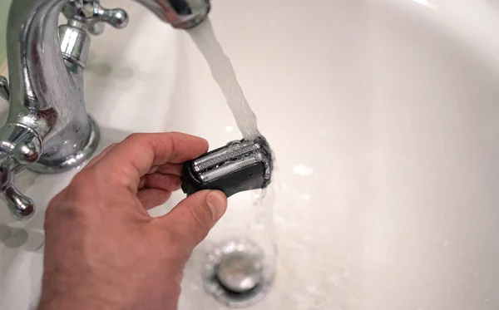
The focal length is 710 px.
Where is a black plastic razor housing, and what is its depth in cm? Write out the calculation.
Position in the image: (230, 168)
Endpoints: (182, 179), (271, 158)
Size in pixels = √((271 - 182)² + (179 - 158)²) = 91 px
True size ≈ 5.9 cm
Depth = focal length · true size / size in pixels = 710 · 5.9 / 91 = 46.0 cm
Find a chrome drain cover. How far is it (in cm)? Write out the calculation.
Position in the image: (236, 273)
Endpoints: (223, 243), (250, 305)
Size in pixels = √((250 - 223)² + (305 - 243)²) = 68 px
True size ≈ 5.2 cm
Depth = focal length · true size / size in pixels = 710 · 5.2 / 68 = 54.3 cm
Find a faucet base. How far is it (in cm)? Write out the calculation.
Position in the image: (73, 157)
Endpoints: (40, 173), (100, 135)
Size in pixels = √((100 - 40)² + (173 - 135)²) = 71 px
True size ≈ 4.9 cm
Depth = focal length · true size / size in pixels = 710 · 4.9 / 71 = 49.0 cm
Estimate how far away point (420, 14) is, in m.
0.515
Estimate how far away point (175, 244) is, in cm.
41.0
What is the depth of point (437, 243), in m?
0.494
